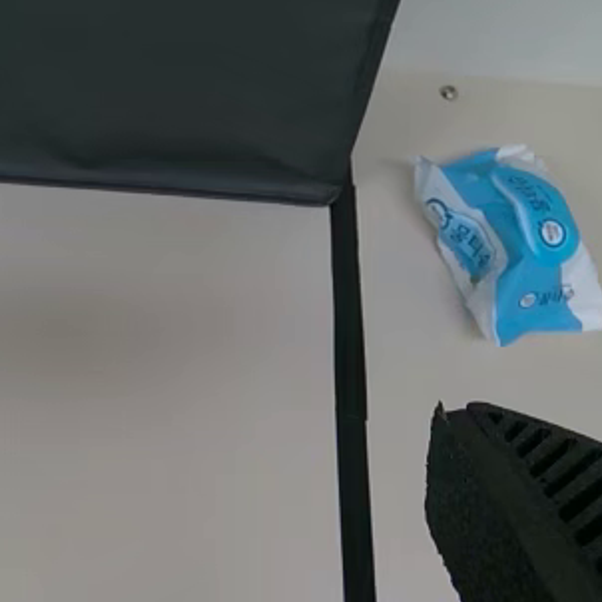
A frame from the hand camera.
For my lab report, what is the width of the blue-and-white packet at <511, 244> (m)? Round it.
roughly 0.08 m
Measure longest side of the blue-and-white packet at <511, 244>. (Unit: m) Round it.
Around 0.13 m, longest side.
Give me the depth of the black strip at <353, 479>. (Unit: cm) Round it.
It's about 46 cm away.
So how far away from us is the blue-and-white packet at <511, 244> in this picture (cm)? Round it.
Its depth is about 47 cm.
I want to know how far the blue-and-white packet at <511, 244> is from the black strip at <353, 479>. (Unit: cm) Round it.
Close to 17 cm.
